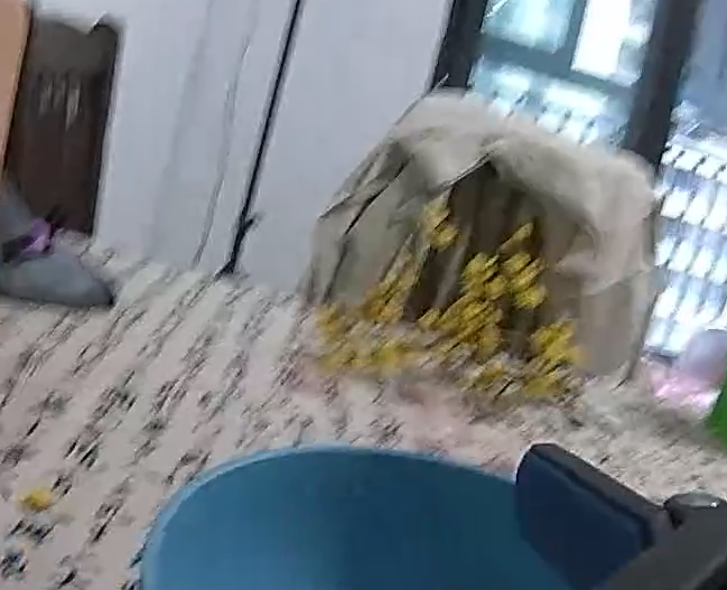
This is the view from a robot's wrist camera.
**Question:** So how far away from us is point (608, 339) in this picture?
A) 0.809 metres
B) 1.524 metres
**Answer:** B) 1.524 metres

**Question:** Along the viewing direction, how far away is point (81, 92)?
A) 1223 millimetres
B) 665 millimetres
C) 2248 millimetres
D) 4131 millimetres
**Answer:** A) 1223 millimetres

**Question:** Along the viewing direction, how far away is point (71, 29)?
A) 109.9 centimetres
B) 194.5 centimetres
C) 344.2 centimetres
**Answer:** A) 109.9 centimetres

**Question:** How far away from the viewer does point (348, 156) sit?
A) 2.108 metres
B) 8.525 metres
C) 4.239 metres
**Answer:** A) 2.108 metres

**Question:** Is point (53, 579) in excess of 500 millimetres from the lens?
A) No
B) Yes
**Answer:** A) No

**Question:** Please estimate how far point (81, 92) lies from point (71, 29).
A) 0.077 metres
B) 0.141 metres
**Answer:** B) 0.141 metres

